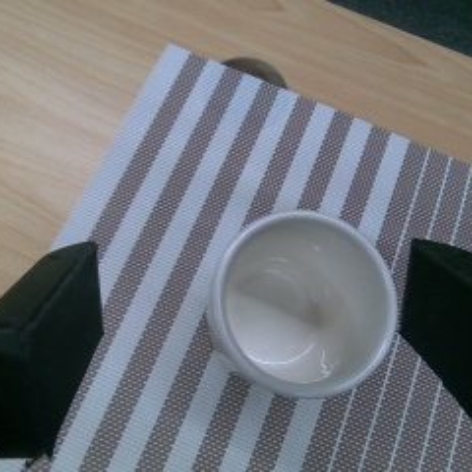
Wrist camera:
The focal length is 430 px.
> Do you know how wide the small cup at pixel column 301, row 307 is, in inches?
2.4
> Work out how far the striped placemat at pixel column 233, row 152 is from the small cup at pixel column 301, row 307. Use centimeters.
9.1
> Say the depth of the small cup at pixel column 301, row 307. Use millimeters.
203
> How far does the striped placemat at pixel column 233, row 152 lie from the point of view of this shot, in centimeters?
23.3
